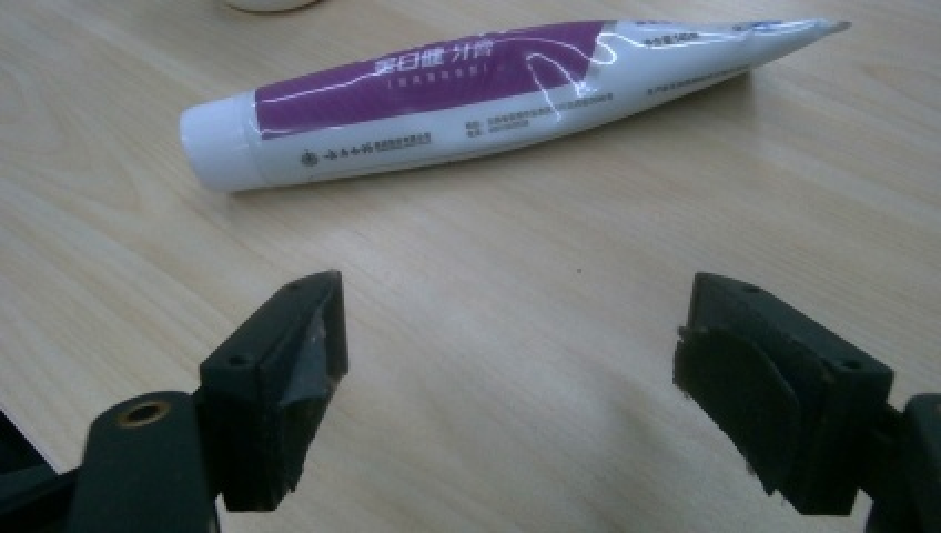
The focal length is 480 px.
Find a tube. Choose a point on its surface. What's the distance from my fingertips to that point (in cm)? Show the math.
Where the fingertips would meet: at (507, 294), depth ≈ 11.2 cm
Tube: at (478, 94), depth ≈ 14.6 cm
Ahead = object depth - fingertip depth = 14.6 - 11.2 = 3.4 cm
Right of the fingertips ≈ -0.6 cm
Down from the fingertips ≈ -5.8 cm
Total distance = √(ahead² + right² + down²) = √(3.4² + (-0.6)² + (-5.8)²) = 6.7 cm
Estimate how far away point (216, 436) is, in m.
0.06
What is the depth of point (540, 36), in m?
0.15
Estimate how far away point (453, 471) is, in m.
0.12
